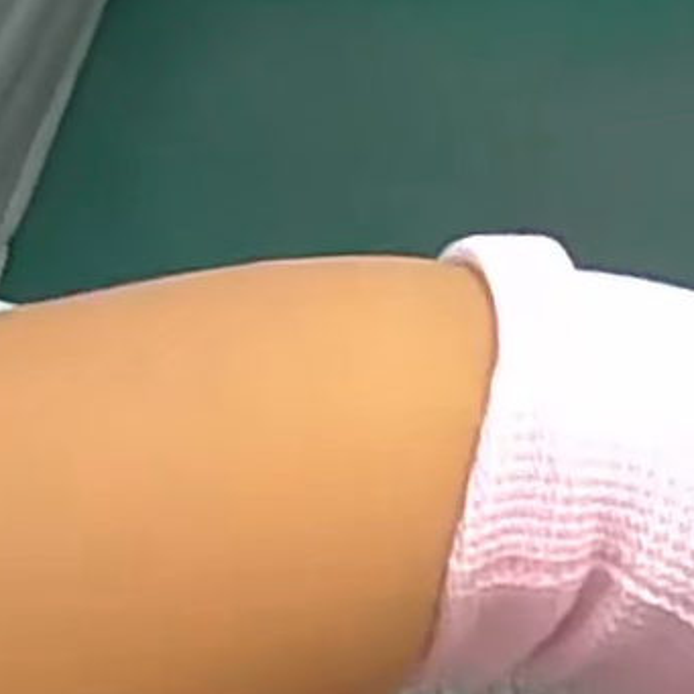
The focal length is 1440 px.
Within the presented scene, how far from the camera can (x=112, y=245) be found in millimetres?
579

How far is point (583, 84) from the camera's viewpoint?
628 millimetres

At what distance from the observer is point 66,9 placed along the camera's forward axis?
614mm

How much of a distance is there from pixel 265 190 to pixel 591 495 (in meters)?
0.452

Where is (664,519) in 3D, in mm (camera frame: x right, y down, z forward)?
(38, 21, 170)

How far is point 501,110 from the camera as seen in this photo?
628 mm

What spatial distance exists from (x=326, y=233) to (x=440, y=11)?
129 millimetres

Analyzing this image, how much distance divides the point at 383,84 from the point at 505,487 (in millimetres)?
488

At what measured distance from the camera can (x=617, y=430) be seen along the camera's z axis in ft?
0.577

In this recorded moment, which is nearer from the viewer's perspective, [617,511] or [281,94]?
[617,511]

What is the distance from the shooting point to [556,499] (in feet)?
0.553

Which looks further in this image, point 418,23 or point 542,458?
point 418,23

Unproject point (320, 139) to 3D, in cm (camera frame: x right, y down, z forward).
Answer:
(-1.1, -9.0, 62.3)

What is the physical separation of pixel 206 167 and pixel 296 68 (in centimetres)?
6.7

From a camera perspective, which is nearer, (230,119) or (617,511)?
(617,511)

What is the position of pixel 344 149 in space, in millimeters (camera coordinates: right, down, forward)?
(-1, -86, 622)

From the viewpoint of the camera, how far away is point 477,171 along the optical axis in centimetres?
61.6

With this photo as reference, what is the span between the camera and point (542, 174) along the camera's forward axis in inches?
24.16

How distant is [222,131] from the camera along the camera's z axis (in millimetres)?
622

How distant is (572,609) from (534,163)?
0.456 meters

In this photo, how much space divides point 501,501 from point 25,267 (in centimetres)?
42.7
